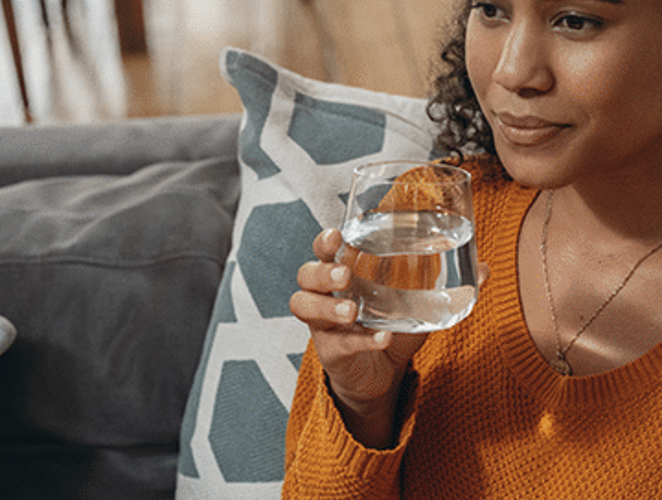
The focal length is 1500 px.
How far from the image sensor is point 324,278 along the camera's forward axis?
93 cm

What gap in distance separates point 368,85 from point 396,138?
1981mm

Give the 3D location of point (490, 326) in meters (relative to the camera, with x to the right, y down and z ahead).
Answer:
(0.12, 0.06, 1.10)

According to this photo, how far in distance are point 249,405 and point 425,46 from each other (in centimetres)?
229

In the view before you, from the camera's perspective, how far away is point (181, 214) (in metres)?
1.44

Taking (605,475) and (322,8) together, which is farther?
(322,8)

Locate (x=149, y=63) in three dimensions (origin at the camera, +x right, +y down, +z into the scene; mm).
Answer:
(-422, -436, 3549)

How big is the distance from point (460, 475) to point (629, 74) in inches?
12.3

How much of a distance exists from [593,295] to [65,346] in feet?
1.75

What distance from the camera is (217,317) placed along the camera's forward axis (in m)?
1.34

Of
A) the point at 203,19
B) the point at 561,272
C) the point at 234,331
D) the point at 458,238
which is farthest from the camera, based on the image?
the point at 203,19

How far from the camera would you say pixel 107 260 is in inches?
55.5

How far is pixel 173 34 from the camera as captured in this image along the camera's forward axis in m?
3.72

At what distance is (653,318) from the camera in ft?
3.48

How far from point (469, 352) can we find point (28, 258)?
50 centimetres

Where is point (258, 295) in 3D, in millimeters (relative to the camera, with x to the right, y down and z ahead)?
(-63, 39, 1316)

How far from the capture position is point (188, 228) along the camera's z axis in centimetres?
143

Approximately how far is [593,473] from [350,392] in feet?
0.57

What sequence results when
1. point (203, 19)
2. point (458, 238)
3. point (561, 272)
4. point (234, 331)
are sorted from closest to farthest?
point (458, 238) → point (561, 272) → point (234, 331) → point (203, 19)

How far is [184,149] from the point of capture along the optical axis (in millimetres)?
1604

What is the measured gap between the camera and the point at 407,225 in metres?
0.91

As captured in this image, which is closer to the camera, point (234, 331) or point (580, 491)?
point (580, 491)

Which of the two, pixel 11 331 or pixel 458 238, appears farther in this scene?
pixel 11 331
